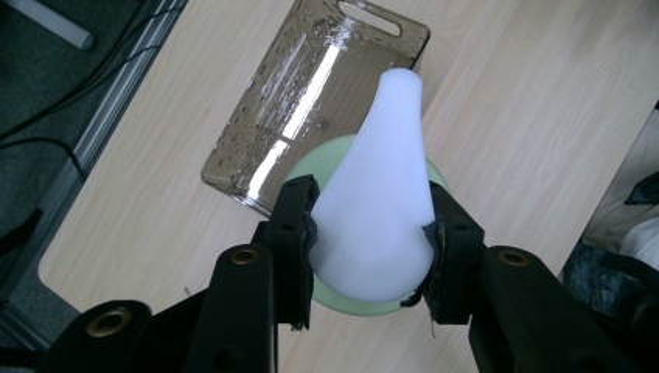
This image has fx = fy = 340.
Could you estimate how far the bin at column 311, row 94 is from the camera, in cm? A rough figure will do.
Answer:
That's 44 cm.
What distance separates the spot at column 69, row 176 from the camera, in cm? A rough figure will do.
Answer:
117 cm.
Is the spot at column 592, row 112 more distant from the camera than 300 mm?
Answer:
Yep.
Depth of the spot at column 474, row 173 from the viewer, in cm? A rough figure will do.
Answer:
Close to 41 cm.
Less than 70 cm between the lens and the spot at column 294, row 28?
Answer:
Yep.
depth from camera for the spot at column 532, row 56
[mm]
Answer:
I'd say 408 mm.
